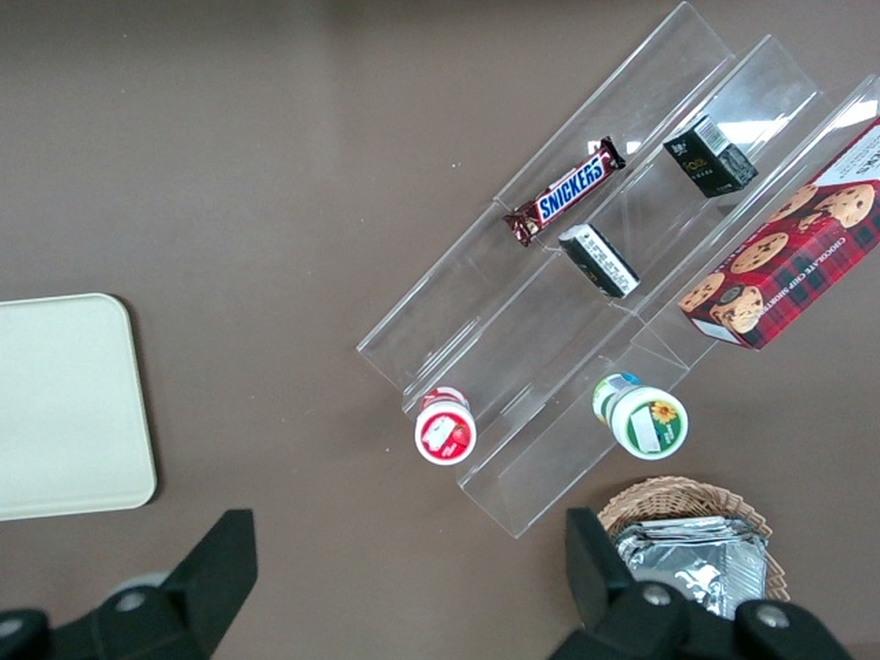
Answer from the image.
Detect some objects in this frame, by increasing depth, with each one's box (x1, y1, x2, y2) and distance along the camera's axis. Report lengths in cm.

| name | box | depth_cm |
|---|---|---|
| small black box | [558, 224, 639, 298] | 44.9 |
| small black box | [664, 116, 758, 198] | 45.4 |
| chocolate candy bar | [505, 138, 626, 246] | 51.9 |
| clear plastic tray | [359, 6, 832, 536] | 61.8 |
| wicker basket | [598, 477, 791, 602] | 62.5 |

